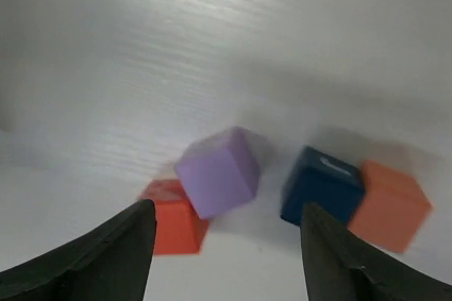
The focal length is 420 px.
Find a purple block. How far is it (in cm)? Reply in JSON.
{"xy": [219, 172], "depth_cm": 19.2}
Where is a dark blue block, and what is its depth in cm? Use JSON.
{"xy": [321, 184], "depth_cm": 18.7}
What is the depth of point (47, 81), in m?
0.216
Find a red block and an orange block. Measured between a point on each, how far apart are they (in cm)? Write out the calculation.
Red block: at (174, 218), depth ~ 20.3 cm
Orange block: at (389, 205), depth ~ 18.7 cm
Offset across the image ~ 9.9 cm
Depth offset = 20.3 - 18.7 = 1.6 cm
Distance = sqrt(offset across the image**2 + depth offset**2) = sqrt(9.9**2 + 1.6**2) = 10.0 cm
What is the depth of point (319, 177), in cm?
18.7
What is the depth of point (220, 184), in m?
0.194
